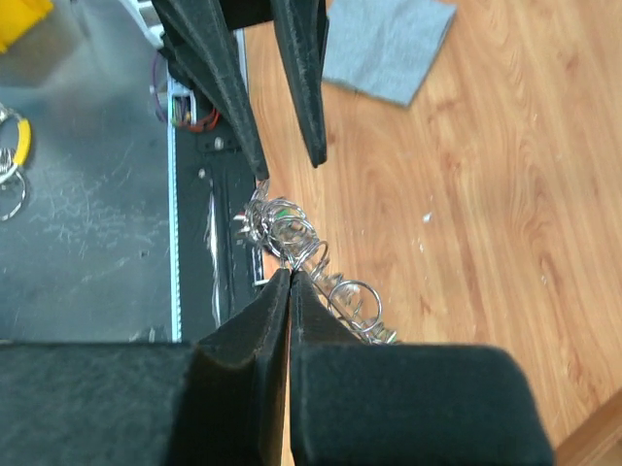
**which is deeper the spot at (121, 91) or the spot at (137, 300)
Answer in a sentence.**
Measured from the camera, the farther of the spot at (121, 91) and the spot at (137, 300) is the spot at (121, 91).

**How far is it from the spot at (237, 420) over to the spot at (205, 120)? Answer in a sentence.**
The distance from the spot at (237, 420) to the spot at (205, 120) is 56.7 centimetres.

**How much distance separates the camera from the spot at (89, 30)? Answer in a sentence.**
The spot at (89, 30) sits 64.5 centimetres from the camera.

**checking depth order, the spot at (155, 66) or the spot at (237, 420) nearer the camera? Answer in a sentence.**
Of the spot at (237, 420) and the spot at (155, 66), the one nearer the lens is the spot at (237, 420).

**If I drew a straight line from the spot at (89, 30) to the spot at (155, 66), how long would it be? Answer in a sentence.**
The estimated distance from the spot at (155, 66) to the spot at (89, 30) is 15.4 centimetres.

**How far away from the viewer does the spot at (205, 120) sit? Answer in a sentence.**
The spot at (205, 120) sits 56.7 centimetres from the camera.

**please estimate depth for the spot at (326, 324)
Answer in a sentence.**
The camera depth at the spot at (326, 324) is 9.1 centimetres.

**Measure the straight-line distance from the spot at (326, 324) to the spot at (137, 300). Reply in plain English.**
Straight-line distance, the spot at (326, 324) to the spot at (137, 300): 50.2 centimetres.

